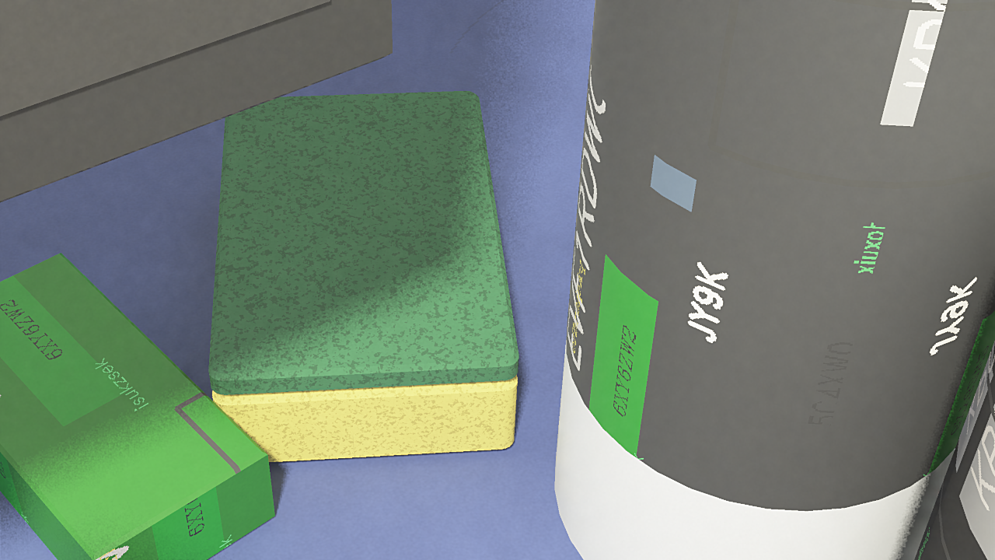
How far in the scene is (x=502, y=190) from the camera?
37.0 cm

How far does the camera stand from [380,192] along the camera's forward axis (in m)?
0.32

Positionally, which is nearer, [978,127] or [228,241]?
[978,127]

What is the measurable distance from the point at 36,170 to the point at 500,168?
22.2 centimetres

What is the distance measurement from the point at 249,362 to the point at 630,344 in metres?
0.08

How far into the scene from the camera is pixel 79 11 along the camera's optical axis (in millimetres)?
153

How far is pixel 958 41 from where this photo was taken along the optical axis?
0.599ft

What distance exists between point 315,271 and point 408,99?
0.213 ft

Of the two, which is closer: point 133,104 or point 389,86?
point 133,104

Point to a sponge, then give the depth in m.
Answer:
(362, 279), 0.303 m

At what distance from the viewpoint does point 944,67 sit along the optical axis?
0.607 feet

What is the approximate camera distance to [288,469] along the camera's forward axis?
30.0cm

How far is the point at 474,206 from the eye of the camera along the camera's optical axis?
32.2 centimetres

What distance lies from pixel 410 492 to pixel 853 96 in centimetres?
14.3

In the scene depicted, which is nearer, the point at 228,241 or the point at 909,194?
the point at 909,194

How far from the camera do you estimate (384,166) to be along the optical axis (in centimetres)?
33.1

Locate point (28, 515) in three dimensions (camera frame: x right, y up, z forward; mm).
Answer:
(-92, -46, 283)

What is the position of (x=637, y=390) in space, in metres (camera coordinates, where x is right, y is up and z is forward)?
(0.024, -0.018, 0.243)
